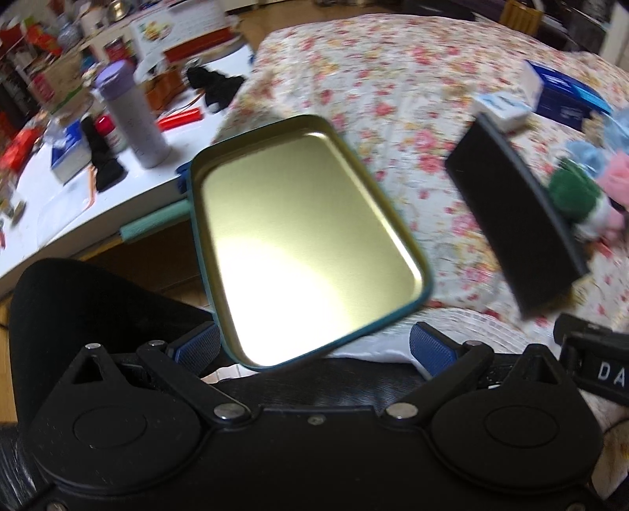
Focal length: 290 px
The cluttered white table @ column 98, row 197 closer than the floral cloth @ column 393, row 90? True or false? False.
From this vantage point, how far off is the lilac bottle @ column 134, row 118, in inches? 12.9
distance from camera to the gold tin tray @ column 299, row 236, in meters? 0.313
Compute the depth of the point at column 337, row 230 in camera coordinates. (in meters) 0.311
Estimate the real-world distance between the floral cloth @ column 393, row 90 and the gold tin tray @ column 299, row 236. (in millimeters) 223
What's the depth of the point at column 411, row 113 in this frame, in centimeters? 30.0
